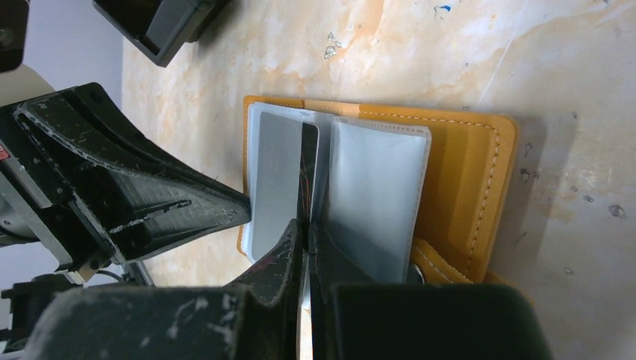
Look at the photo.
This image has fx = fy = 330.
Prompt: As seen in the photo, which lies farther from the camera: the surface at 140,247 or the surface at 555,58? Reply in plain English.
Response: It would be the surface at 140,247.

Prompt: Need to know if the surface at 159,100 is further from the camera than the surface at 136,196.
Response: yes

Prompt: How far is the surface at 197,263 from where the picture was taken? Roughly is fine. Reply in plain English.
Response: Looks like 30 cm.

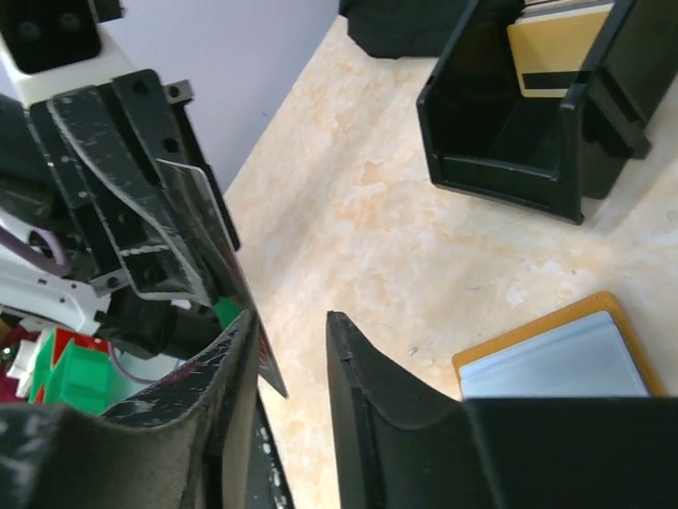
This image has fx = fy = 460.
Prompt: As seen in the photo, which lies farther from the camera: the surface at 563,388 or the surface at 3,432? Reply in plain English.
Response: It would be the surface at 563,388.

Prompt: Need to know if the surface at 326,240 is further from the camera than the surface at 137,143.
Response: yes

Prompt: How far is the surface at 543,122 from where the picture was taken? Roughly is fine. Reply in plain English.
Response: Looks like 34 cm.

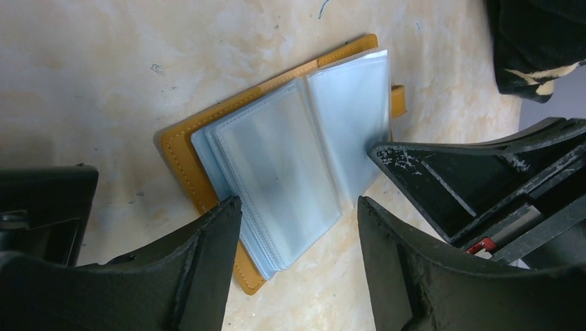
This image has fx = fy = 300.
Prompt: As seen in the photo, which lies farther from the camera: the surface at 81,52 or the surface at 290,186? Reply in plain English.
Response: It would be the surface at 290,186.

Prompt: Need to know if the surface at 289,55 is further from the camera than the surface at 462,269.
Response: yes

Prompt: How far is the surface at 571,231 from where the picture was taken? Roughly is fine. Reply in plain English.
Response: Looks like 16 cm.

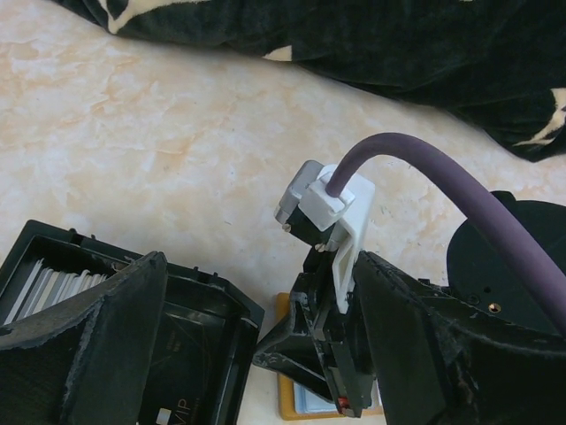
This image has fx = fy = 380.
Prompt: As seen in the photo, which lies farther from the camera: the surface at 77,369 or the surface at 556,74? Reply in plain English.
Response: It would be the surface at 556,74.

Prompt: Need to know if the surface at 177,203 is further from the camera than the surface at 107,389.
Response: yes

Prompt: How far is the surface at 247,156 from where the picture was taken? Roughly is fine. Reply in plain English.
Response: Looks like 41 cm.

